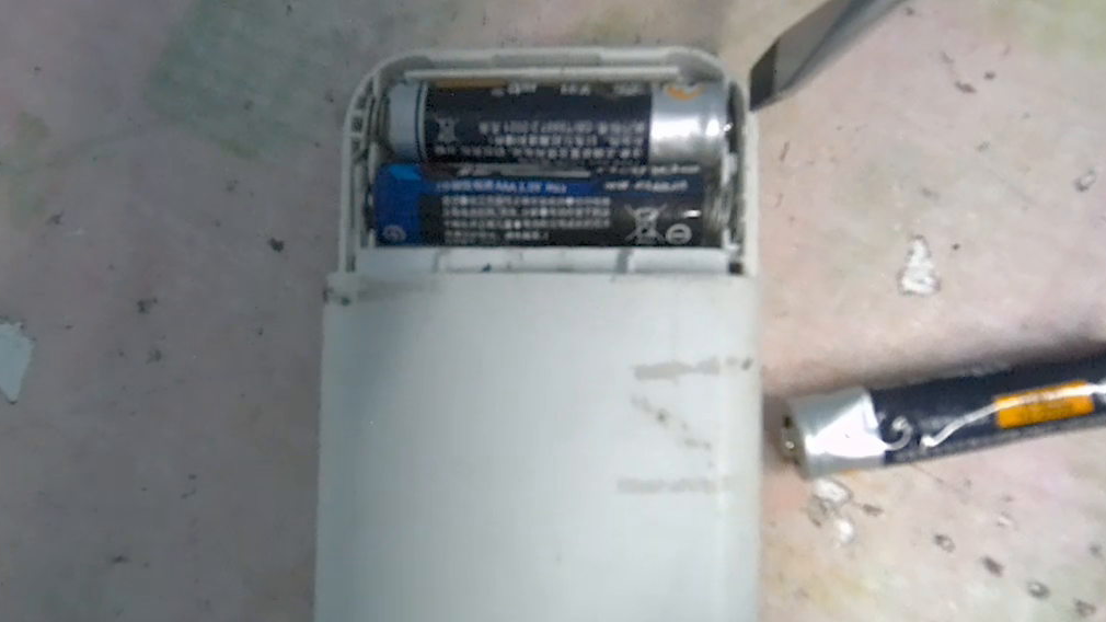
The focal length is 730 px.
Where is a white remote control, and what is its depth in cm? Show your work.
Position in the image: (531, 526)
Edge pixels: (319, 485), (759, 490)
Apparent size = √((759 − 319)² + (490 − 485)²) = 440 px
Actual size ≈ 5.2 cm
Depth = focal length × actual size ÷ apparent size = 730 × 5.2 ÷ 440 = 8.6 cm
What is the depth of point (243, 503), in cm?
11.1
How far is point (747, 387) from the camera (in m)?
0.086
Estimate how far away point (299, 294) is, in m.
0.112
